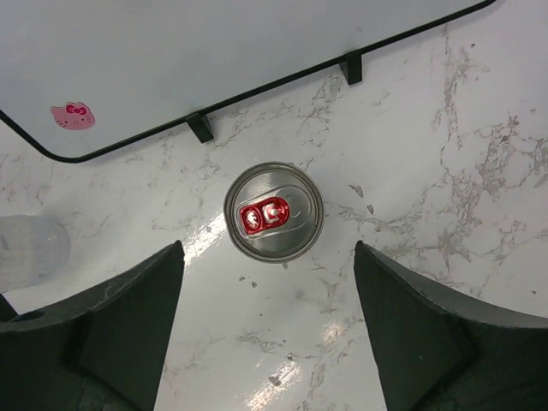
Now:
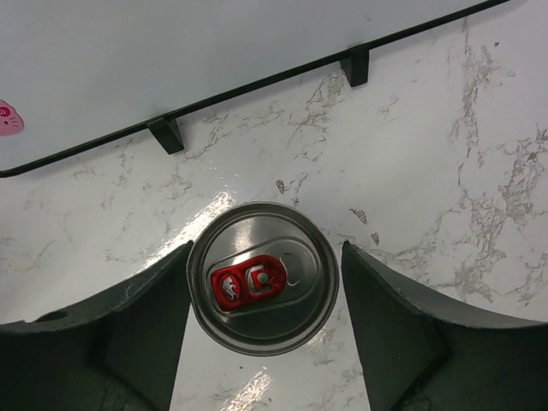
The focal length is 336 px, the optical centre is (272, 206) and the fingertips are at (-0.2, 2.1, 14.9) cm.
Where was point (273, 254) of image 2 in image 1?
[281, 196]
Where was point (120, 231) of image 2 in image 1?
[163, 205]
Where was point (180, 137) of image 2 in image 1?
[210, 129]
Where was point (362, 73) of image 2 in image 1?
[357, 73]
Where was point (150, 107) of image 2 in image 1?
[188, 105]
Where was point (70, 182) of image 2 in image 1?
[124, 167]
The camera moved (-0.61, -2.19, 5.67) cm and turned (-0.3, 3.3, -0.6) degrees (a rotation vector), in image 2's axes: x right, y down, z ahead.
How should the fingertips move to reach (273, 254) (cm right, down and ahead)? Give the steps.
Match in image 1: (281, 196)
Lens distortion: small
Corrected for the turn = (281, 196) rotated by (0.3, -3.3, 0.6) degrees = (262, 194)
Shift in y = 194 - 254 = -60 px
Pixels from centre = 194 - 206 = -12 px
Depth = (focal length * move down - pixels from centre * move ahead) / shift = (336 * (-2.19) - (-12) * 5.67) / (-60) = (-735.84 - (-68.04)) / (-60) = -667.8 / (-60) = 11.1 cm
Right of the camera = (x - centre x) * depth / focal length = (273 - 272) * 11.1 / 336 = 0.0 cm
Down from the camera = (y - centre y) * depth / focal length = (254 - 206) * 11.1 / 336 = 1.6 cm
From the fingertips = (right, down, depth) - fingertips = (0.0, 1.6, 11.1) - (-0.2, 2.1, 14.9) = (0.2, -0.5, -3.8) cm
Would closing now pinch that exact spot? no
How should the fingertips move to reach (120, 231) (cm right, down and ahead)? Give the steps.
Match in image 1: (163, 205)
Lens distortion: small
Corrected for the turn = (163, 205) rotated by (0.3, -3.3, 0.6) degrees = (141, 202)
Shift in y = 202 - 231 = -29 px
Pixels from centre = 202 - 206 = -4 px
Depth = (focal length * move down - pixels from centre * move ahead) / shift = (336 * (-2.19) - (-4) * 5.67) / (-29) = (-735.84 - (-22.68)) / (-29) = -713.16 / (-29) = 24.6 cm
Right of the camera = (x - centre x) * depth / focal length = (120 - 272) * 24.6 / 336 = -11.1 cm
Down from the camera = (y - centre y) * depth / focal length = (231 - 206) * 24.6 / 336 = 1.8 cm
From the fingertips = (right, down, depth) - fingertips = (-11.1, 1.8, 24.6) - (-0.2, 2.1, 14.9) = (-10.9, -0.3, 9.7) cm
Would closing now pinch that exact spot? no
